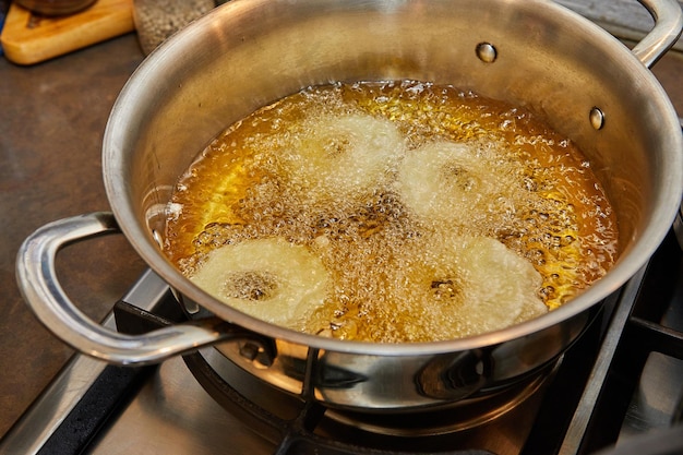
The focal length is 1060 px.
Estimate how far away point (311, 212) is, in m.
0.592
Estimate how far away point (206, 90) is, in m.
0.610
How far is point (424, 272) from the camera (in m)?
0.553
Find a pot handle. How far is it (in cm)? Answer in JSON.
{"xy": [80, 323], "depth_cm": 43.4}
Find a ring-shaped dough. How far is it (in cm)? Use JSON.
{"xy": [471, 287], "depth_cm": 53.8}
